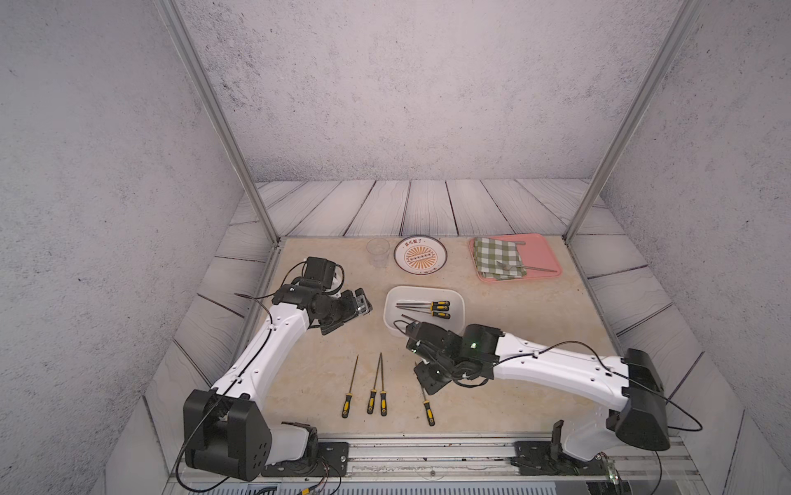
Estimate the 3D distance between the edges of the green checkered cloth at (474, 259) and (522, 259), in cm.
17.6
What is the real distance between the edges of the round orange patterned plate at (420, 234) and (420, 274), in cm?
18.0
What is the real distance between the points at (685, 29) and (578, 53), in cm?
22.6
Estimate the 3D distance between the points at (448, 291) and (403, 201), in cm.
37.7
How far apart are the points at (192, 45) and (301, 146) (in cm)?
33.8
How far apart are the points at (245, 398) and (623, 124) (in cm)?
115.6
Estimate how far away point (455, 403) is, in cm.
83.8
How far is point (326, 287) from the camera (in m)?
0.671
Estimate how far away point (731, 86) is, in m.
0.641
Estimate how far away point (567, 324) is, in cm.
99.2
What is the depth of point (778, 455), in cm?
57.3
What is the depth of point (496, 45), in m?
0.781
